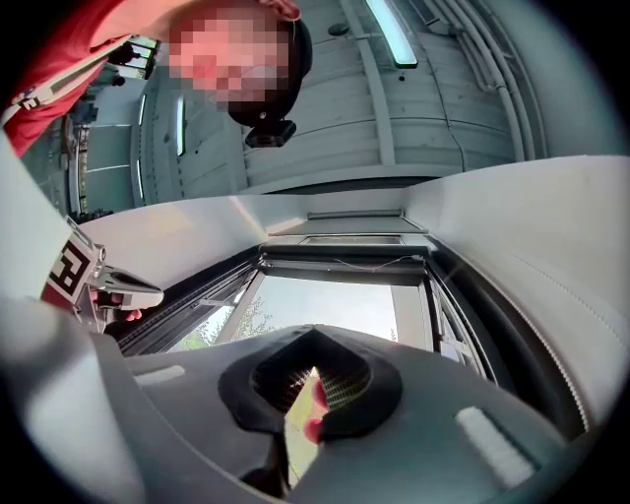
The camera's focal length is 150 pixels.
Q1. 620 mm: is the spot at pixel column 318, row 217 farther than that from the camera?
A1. yes

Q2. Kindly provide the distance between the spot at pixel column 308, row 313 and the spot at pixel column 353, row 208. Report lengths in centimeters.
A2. 92.5

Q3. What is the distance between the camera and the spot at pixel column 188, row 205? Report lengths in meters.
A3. 0.377

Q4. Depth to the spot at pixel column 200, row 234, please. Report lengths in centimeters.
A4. 42.8

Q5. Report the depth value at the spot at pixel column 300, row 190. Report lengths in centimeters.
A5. 141.5

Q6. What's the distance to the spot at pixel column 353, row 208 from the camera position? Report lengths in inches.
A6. 45.2

